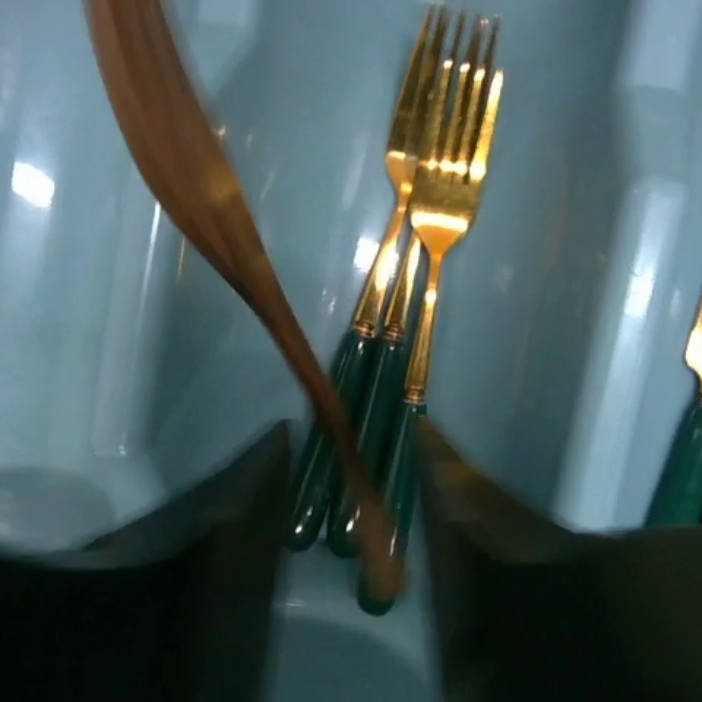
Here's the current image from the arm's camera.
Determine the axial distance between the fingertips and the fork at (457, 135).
3.9 inches.
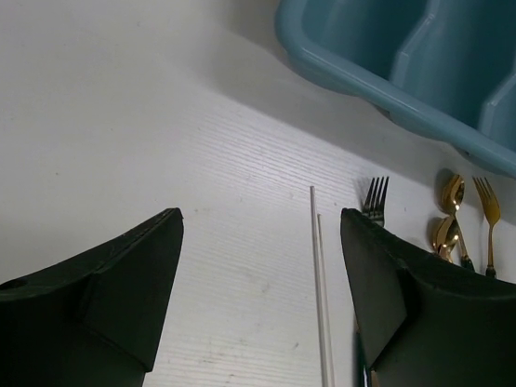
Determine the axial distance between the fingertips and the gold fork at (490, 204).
6.7 inches.
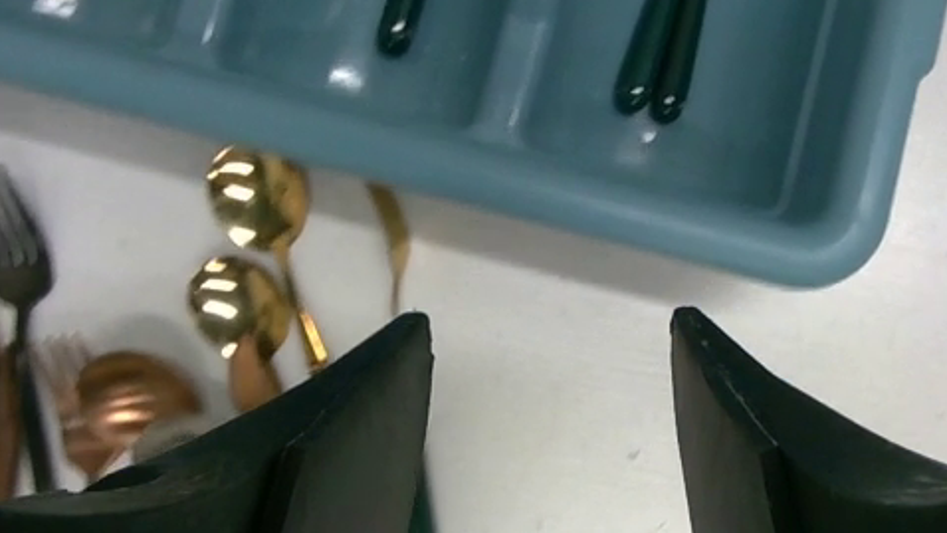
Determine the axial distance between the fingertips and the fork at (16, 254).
4.9 inches.
